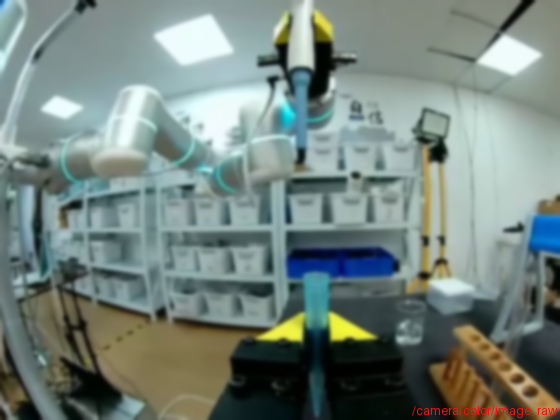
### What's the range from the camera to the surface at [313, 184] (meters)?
The depth is 2.31 metres.

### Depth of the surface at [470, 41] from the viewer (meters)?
Looks like 1.32 metres.

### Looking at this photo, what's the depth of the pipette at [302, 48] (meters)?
0.20 metres from the camera.

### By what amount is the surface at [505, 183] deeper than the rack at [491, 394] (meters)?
That's about 1.86 metres.

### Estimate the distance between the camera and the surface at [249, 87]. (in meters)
About 2.61 metres.

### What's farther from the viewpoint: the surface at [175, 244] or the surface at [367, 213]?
The more distant is the surface at [175, 244].

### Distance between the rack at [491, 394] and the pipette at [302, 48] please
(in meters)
They're about 0.44 metres apart.

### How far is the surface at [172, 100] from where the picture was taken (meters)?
Somewhere near 2.82 metres.

